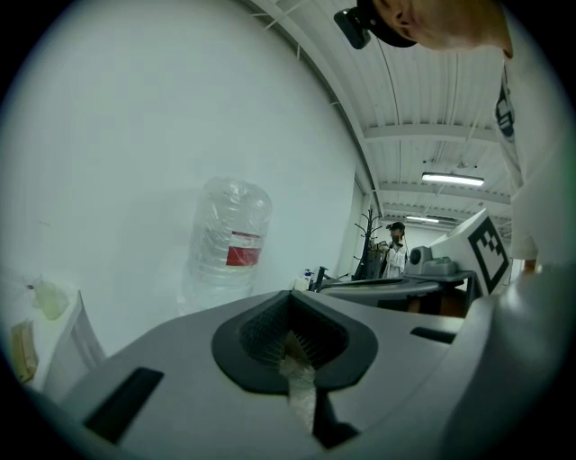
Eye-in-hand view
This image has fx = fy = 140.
<question>Depth estimate for point column 260, row 128, please. Answer in m. No need to be exact.</question>
<answer>0.63 m.</answer>
<question>distance camera point column 187, row 181
Answer in m. No need to be exact.</question>
<answer>0.44 m.</answer>
<question>If you measured from the camera, would point column 179, row 271 or point column 177, row 145 be closer?</question>
<answer>Point column 177, row 145.</answer>
<question>Tell me the distance from the camera to point column 370, row 186. Answer in m. No need to be exact.</question>
<answer>3.05 m.</answer>
<question>How far away does point column 342, row 117 sit from the point where this was shot? Answer in m. No need to be exact.</question>
<answer>1.46 m.</answer>
<question>Give me the direct distance from point column 187, row 181 to point column 179, row 271. Answer in m. No need to be exact.</question>
<answer>0.36 m.</answer>
<question>What's the distance to point column 370, row 296 from the camera position? Answer in m. No need to be exact.</question>
<answer>0.09 m.</answer>
